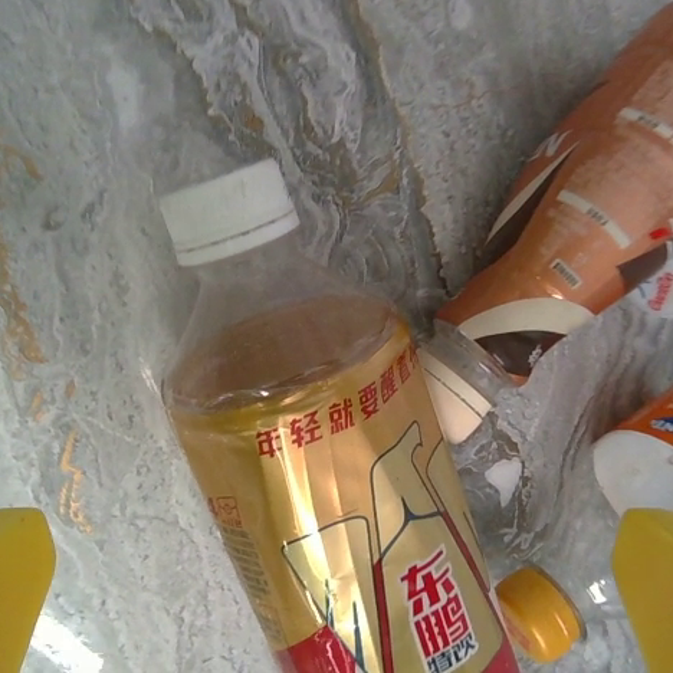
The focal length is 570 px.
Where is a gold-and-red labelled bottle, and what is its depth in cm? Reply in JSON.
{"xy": [331, 473], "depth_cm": 12.4}
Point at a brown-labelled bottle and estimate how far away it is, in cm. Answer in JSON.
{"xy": [619, 171], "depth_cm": 16.5}
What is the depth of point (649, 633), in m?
0.084
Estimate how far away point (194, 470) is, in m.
0.137
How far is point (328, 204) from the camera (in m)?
0.181
